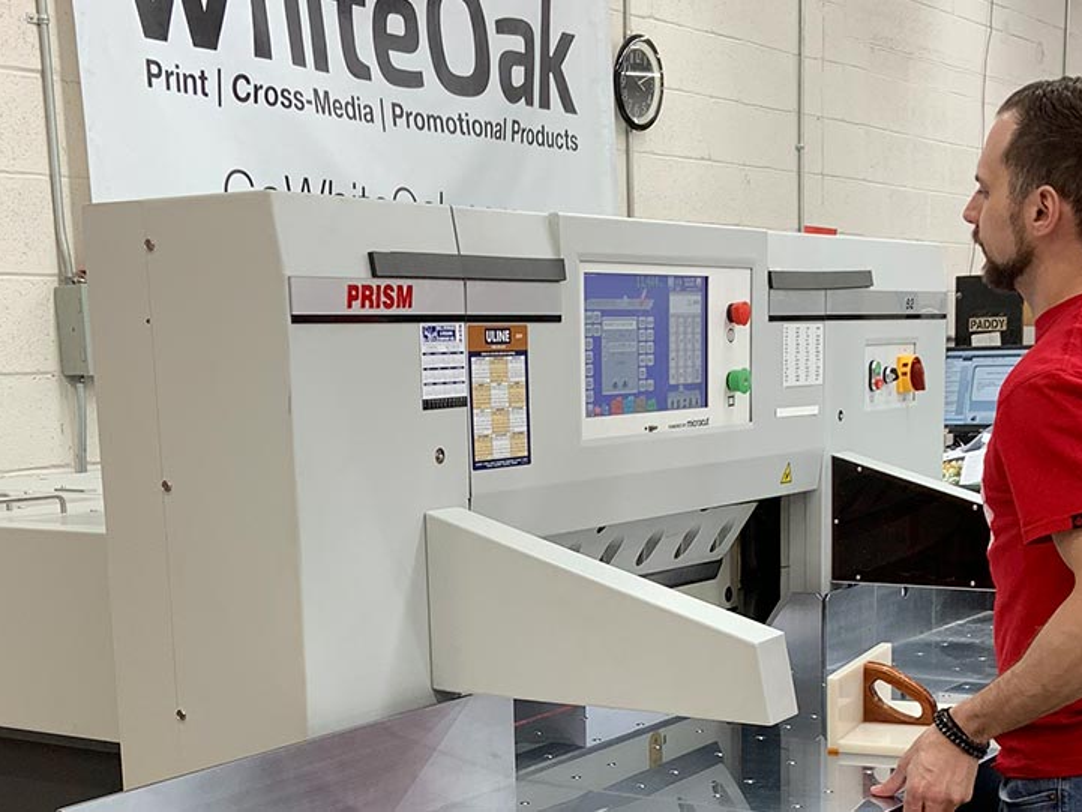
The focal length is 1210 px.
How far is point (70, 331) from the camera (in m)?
2.367
